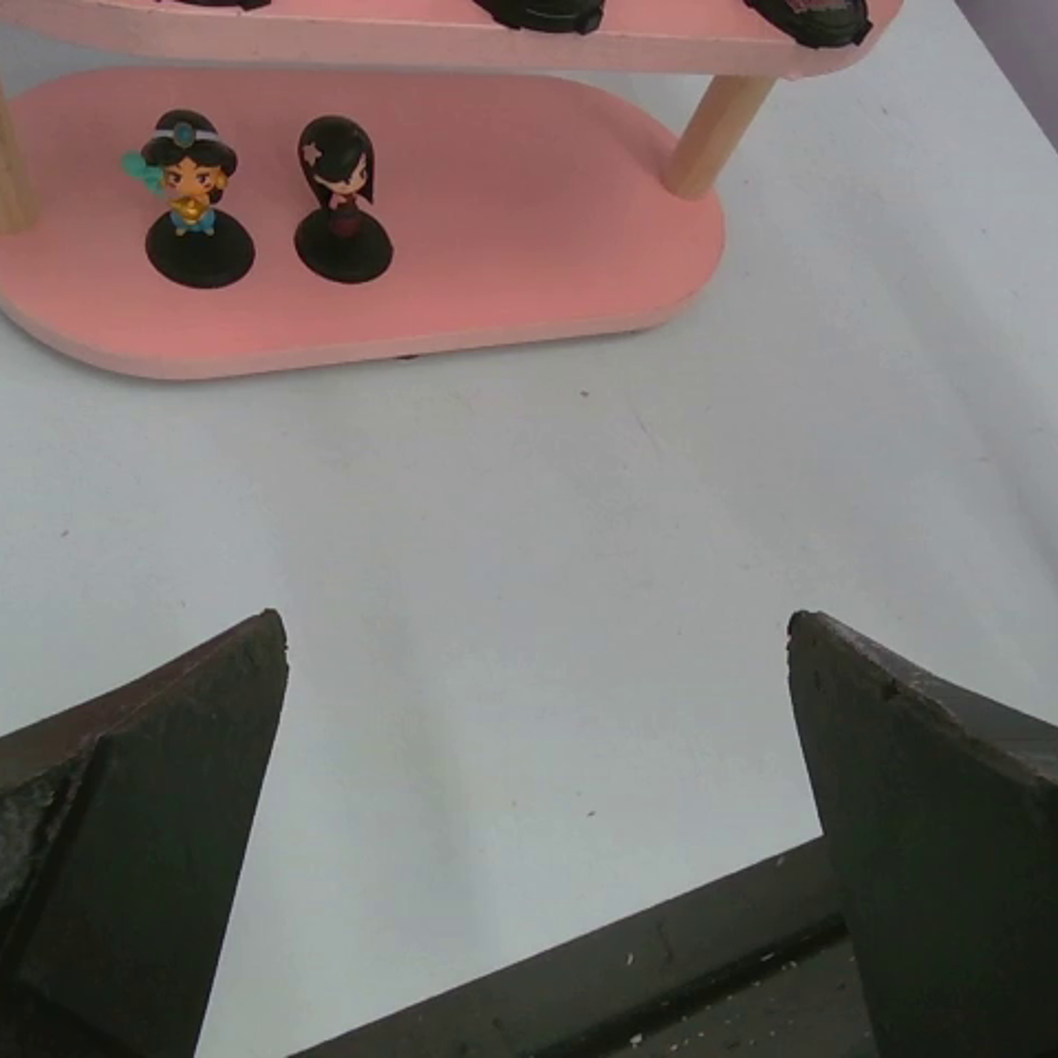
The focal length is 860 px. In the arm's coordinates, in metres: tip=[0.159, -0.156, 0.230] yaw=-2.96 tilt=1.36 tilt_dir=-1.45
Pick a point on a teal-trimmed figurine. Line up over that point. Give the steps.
Teal-trimmed figurine: at (188, 181)
Going straight down, the gripper lands at: (371, 823)
Offset right in the image ≈ -0.108 m
Offset up in the image ≈ 0.247 m
Image right, in the arm's axes = (cos(yaw), sin(yaw)) = (cos(-2.96), sin(-2.96)) = (-0.984, -0.181)
Image up, in the arm's axes = (-sin(yaw), cos(yaw)) = (0.181, -0.984)
Move = offset right × image right + offset up × image up = -0.108 × (-0.984, -0.181) + 0.247 × (0.181, -0.984) = (0.151, -0.223) m
Target = tip + move = (0.159, -0.156) + (0.151, -0.223) = (0.310, -0.379) m
Distance to move = √(0.151² + (-0.223)²) = 0.269 m
Lined up before moving (within 0.02 m)? 0.269 ≥ 0.02, so no
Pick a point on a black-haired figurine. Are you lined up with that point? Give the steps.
Black-haired figurine: at (342, 186)
Going straight down, the gripper lands at: (371, 823)
Offset right in the image ≈ -0.045 m
Offset up in the image ≈ 0.268 m
Image right, in the arm's axes = (cos(yaw), sin(yaw)) = (cos(-2.96), sin(-2.96)) = (-0.984, -0.181)
Image up, in the arm's axes = (-sin(yaw), cos(yaw)) = (0.181, -0.984)
Move = offset right × image right + offset up × image up = -0.045 × (-0.984, -0.181) + 0.268 × (0.181, -0.984) = (0.093, -0.256) m
Target = tip + move = (0.159, -0.156) + (0.093, -0.256) = (0.252, -0.412) m
Distance to move = √(0.093² + (-0.256)²) = 0.272 m
Lined up (within 0.02 m)? 0.272 ≥ 0.02, so no
